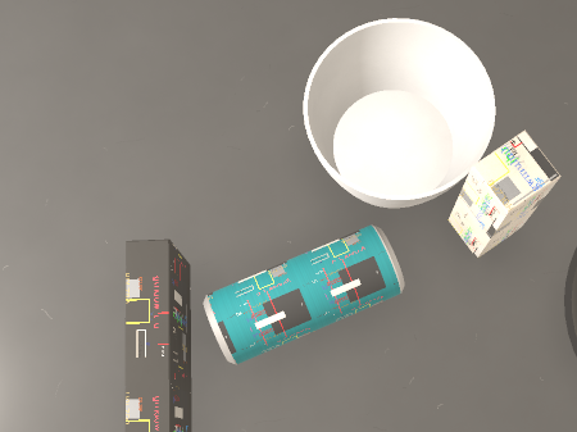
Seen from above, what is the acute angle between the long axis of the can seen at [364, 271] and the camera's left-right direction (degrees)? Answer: 23 deg
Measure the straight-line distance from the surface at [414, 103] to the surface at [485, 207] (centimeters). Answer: 15 cm
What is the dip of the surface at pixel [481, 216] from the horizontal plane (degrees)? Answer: 90 deg
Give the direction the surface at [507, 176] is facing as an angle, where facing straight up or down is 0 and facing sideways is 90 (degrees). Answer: 0 deg
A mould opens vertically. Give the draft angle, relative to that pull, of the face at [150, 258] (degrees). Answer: 90 deg
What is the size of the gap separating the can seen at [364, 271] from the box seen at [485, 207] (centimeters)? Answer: 5 cm
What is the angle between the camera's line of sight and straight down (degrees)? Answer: 15 deg
